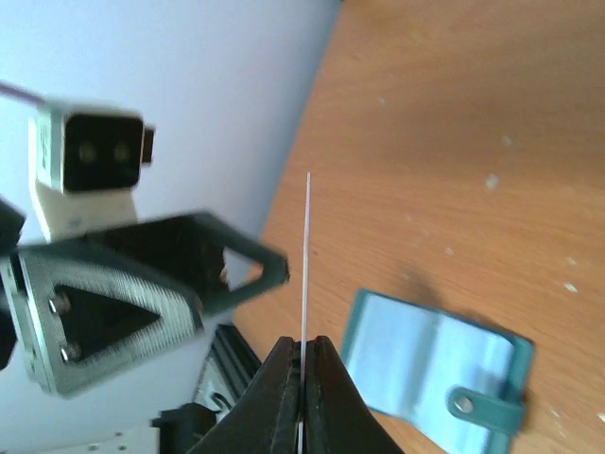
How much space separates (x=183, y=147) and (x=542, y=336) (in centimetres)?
60.9

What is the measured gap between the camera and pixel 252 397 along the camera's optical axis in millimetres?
61

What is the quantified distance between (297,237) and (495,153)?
324 mm

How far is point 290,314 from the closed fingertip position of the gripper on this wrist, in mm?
453

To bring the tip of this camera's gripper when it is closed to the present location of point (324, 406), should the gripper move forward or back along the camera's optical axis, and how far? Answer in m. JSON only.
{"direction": "back", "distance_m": 0.037}

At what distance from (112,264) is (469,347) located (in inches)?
10.25

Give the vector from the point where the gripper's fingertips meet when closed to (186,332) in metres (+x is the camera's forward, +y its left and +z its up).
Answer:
(0.039, 0.044, -0.007)

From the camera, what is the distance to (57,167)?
0.166 m

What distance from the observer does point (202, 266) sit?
0.718ft

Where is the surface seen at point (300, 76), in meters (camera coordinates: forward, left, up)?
(0.745, 0.004, 0.301)

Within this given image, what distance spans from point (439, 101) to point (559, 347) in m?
0.267

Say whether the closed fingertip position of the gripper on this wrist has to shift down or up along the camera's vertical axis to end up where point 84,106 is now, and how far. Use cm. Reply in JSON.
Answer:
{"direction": "up", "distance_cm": 8.7}

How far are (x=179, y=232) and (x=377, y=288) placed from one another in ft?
0.821

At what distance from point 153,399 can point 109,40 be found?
0.675 meters

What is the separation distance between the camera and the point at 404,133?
1.429ft

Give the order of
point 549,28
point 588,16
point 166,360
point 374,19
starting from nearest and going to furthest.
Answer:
1. point 588,16
2. point 549,28
3. point 374,19
4. point 166,360

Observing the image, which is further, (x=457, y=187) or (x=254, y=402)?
(x=457, y=187)

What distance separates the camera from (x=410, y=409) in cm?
31.3

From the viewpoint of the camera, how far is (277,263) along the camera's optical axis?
191 mm

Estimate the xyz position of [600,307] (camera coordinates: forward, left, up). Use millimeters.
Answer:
(233, -190, -53)

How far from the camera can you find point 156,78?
0.632 metres

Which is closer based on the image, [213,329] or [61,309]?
[61,309]

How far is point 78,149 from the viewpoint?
0.167 m

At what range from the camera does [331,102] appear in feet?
1.993

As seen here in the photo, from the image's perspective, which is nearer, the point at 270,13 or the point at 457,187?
the point at 457,187

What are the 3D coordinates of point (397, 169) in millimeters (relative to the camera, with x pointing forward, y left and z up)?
(428, -110, 64)

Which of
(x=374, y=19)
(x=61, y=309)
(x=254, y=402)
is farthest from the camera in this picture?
(x=374, y=19)
